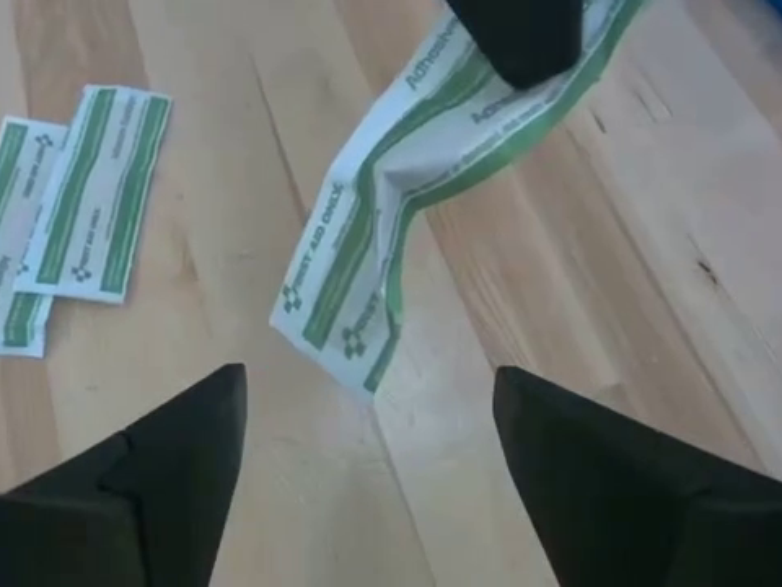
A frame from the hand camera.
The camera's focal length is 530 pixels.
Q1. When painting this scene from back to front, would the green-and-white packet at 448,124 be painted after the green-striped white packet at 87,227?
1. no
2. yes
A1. 2

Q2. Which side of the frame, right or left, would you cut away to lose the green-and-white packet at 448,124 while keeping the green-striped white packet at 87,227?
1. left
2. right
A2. 2

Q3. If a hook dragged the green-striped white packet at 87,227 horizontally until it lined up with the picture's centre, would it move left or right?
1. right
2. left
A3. 1

